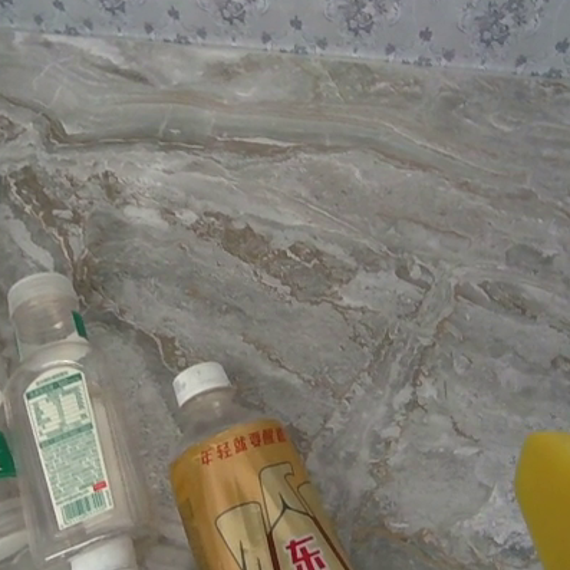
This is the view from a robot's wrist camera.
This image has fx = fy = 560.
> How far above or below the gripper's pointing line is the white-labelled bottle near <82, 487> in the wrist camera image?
down: 5 inches
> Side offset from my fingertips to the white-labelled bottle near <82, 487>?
left: 3 inches
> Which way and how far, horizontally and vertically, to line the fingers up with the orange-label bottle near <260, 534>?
right: 0 inches, down: 6 inches
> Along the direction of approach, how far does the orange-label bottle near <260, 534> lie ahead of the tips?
4 inches
